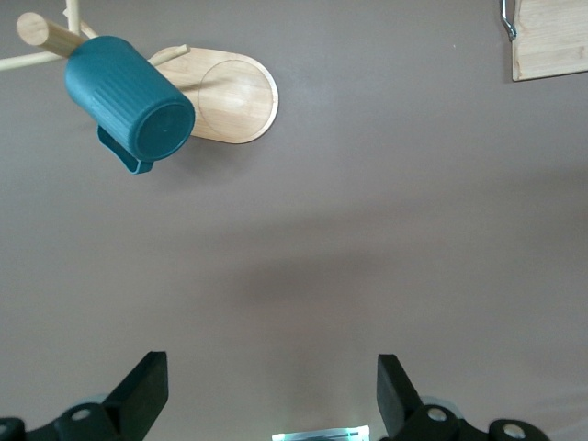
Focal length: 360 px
The distance between the camera and the spot at pixel (299, 249) comes out to 0.624 m.
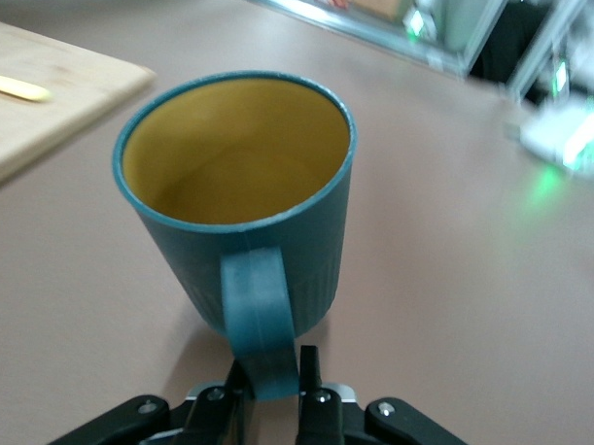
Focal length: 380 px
The distance between the camera and the spot at pixel (235, 341) comes out to 0.096 m.
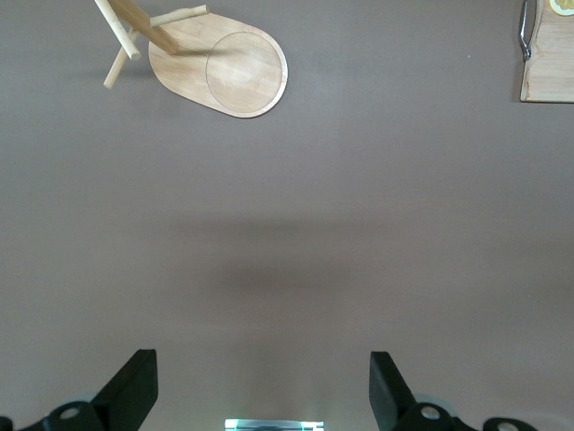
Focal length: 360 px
The distance between the camera and the spot at pixel (295, 147) comes out to 0.593 m.
